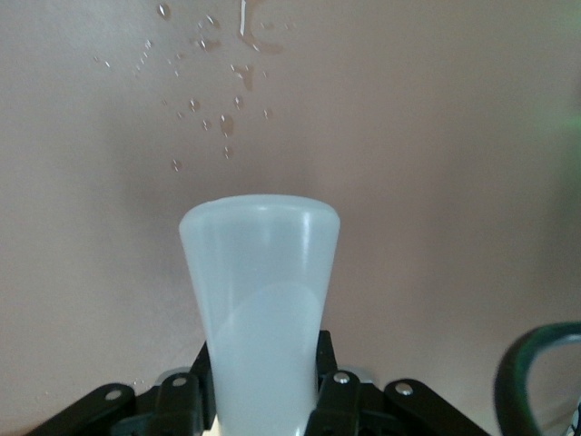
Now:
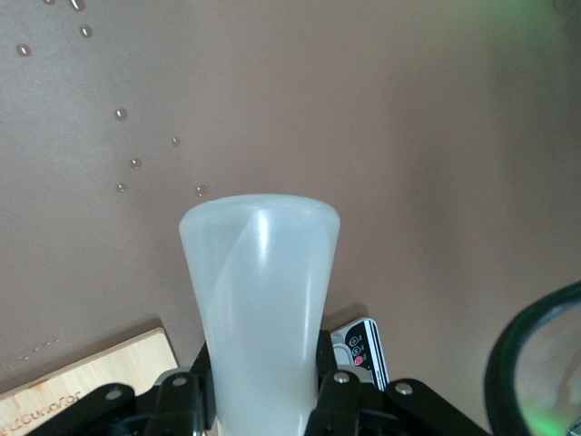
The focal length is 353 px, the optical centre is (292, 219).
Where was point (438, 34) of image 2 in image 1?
[514, 172]
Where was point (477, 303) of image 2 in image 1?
[466, 386]
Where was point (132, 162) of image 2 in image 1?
hidden
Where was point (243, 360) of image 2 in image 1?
moved
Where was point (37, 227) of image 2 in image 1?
[150, 301]
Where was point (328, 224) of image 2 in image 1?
moved
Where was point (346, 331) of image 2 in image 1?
hidden
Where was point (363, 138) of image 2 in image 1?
[421, 253]
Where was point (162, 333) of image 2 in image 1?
hidden
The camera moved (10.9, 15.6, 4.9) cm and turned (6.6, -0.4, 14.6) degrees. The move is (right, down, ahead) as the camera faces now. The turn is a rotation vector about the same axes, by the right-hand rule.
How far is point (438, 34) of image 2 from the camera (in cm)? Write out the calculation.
In image 1: (514, 172)
Lens distortion: small
Without the rotation = (514, 172) rotated by (-6.6, 0.4, -14.6) degrees = (500, 159)
Shift in y = 159 - 34 = 125 px
Pixels from centre = 159 - 219 = -60 px
Depth = (focal length * move down - pixels from centre * move ahead) / shift = (353 * 15.6 - (-60) * 4.9) / 125 = (5506.8 - (-294)) / 125 = 5800.8 / 125 = 46.4 cm
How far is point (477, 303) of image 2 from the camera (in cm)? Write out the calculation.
In image 1: (466, 386)
Lens distortion: small
Without the rotation = (466, 386) rotated by (-6.6, 0.4, -14.6) degrees = (523, 385)
Shift in y = 385 - 303 = 82 px
Pixels from centre = 385 - 219 = 166 px
Depth = (focal length * move down - pixels from centre * move ahead) / shift = (353 * 15.6 - 166 * 4.9) / 82 = (5506.8 - 813.4) / 82 = 4693.4 / 82 = 57.2 cm
